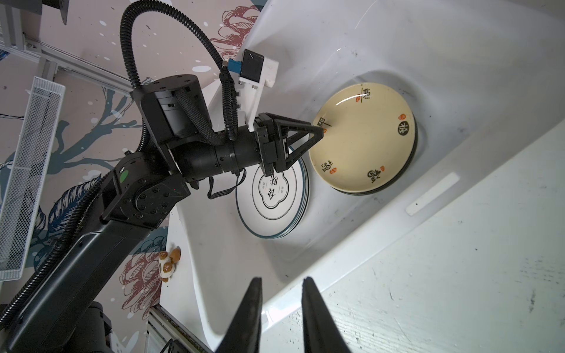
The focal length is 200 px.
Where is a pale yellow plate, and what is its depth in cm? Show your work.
Pixel: (362, 155)
Edges: (357, 194), (371, 83)
Size in the image = √((371 − 357)² + (194 − 83)²) = 112 px
Real size ≈ 15.3 cm
Distance from the camera = focal length × real size / size in the image = 200 × 15.3 / 112 = 27.3 cm
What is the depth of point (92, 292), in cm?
23.0
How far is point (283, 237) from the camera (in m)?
0.38
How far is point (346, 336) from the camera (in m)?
0.29
